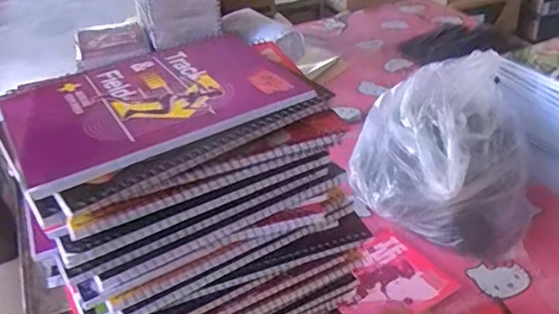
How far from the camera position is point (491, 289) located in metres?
0.729

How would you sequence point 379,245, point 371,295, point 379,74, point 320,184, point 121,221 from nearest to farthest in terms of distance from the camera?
point 121,221
point 320,184
point 371,295
point 379,245
point 379,74

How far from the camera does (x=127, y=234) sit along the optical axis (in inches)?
13.75

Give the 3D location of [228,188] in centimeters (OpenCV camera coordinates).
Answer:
(-3.6, 2.2, 37.6)

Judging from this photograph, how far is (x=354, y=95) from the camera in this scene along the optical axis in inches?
50.01

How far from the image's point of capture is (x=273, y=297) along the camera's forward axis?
1.397 feet

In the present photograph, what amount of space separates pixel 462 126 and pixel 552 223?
24.9 centimetres

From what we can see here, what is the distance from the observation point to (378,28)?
1.623 metres

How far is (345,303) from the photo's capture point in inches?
28.17

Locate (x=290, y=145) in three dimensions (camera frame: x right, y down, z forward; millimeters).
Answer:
(8, -8, 383)

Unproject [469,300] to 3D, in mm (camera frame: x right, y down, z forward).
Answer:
(254, 192, 711)

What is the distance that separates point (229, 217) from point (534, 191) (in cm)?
65.8

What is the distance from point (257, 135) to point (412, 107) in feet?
1.704

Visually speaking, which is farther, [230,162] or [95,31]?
[95,31]

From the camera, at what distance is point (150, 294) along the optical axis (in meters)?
0.381

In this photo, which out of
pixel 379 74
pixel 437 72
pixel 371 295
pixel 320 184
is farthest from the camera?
pixel 379 74

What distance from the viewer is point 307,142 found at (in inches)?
15.06

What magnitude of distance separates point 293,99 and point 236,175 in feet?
0.219

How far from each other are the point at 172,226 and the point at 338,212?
0.141 m

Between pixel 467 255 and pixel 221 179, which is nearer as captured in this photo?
pixel 221 179

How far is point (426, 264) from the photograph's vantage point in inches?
30.35

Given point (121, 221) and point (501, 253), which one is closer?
point (121, 221)

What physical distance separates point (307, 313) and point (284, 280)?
0.054m
